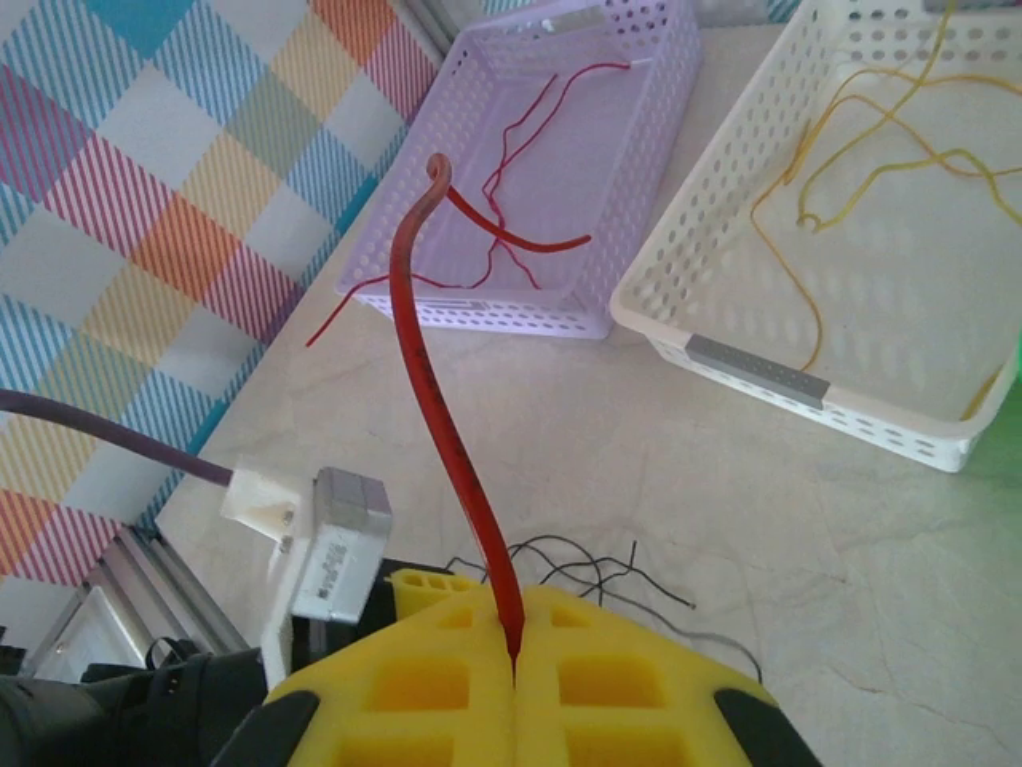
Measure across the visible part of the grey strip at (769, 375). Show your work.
Real span ≈ 7.7 cm
Edges: (686, 345), (823, 395)
Span in pixels = √((823 − 686)² + (395 − 345)²) = 146 px
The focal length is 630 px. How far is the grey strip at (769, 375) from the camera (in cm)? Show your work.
Depth = focal length × real span / span in pixels = 630 × 7.7 / 146 = 33.2 cm
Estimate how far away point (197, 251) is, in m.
0.70
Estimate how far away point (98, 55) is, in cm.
58.1
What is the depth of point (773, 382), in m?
0.32
